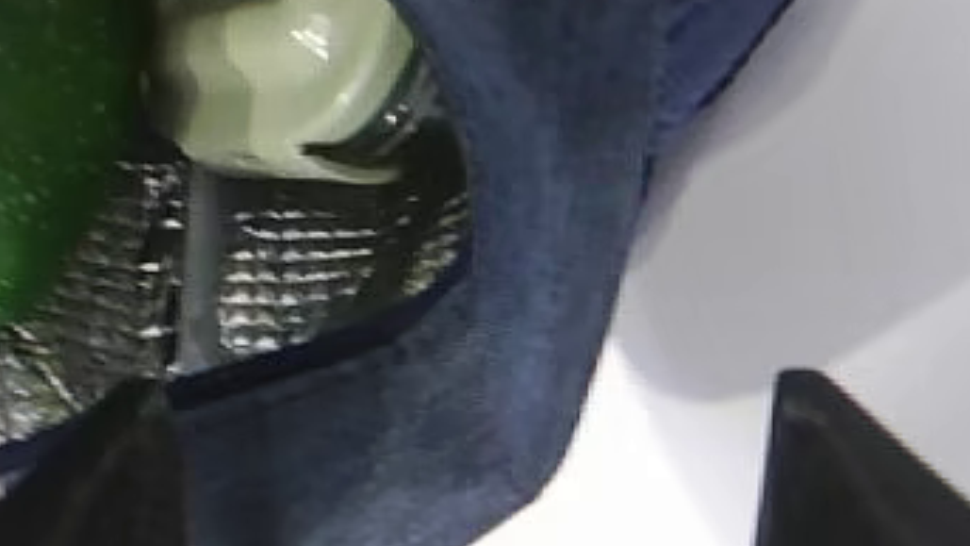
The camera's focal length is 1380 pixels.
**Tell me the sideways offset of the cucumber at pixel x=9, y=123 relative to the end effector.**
7.5 cm to the left.

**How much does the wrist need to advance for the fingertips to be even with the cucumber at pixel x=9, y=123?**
12.5 cm.

